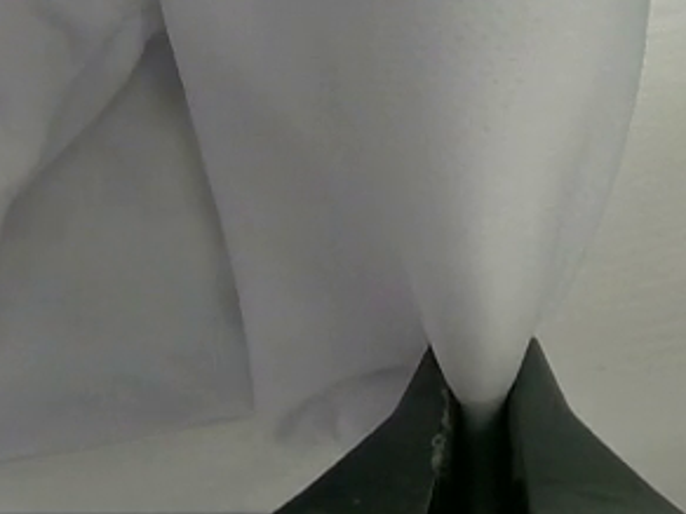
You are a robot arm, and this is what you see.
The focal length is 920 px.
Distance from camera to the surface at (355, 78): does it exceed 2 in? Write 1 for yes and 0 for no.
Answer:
1
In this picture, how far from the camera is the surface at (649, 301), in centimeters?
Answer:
19.8 cm
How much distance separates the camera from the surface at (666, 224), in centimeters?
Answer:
19.0 cm
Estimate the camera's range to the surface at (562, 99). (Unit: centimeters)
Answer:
11.2 cm
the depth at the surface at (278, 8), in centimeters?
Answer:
13.3 cm
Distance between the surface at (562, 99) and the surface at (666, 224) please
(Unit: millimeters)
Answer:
89 mm
